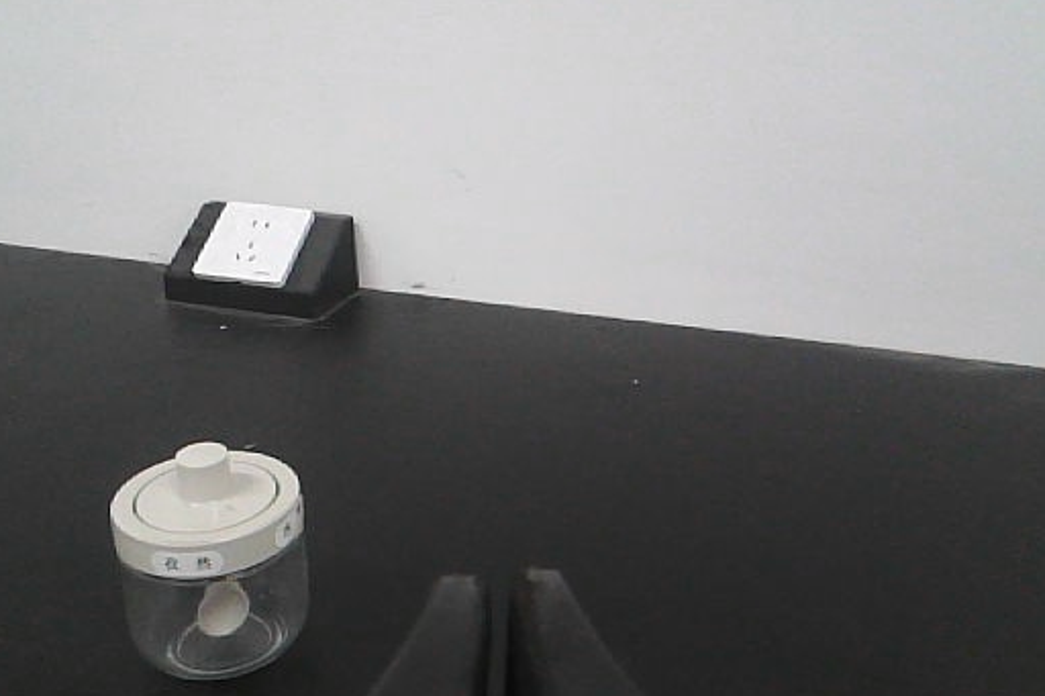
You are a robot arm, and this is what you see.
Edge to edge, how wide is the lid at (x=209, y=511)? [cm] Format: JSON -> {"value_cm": 7.7}
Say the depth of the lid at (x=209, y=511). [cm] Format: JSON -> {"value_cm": 42.7}
